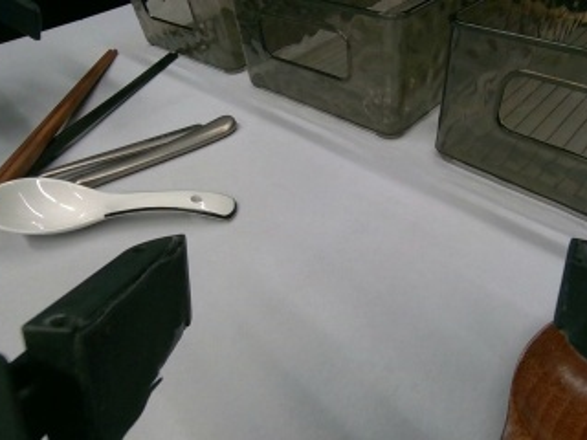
what is distance of the white ceramic spoon near (54,202) to the camera
234 mm

Report the depth value at the brown wooden spoon near (567,393).
115 mm

How far back from the lens is the point at (321,149)?
254 mm

How far off is the point at (210,422) from whoever took this picture?
147 mm

Which has the larger depth value, the point at (400,406) or the point at (531,213)?
the point at (531,213)

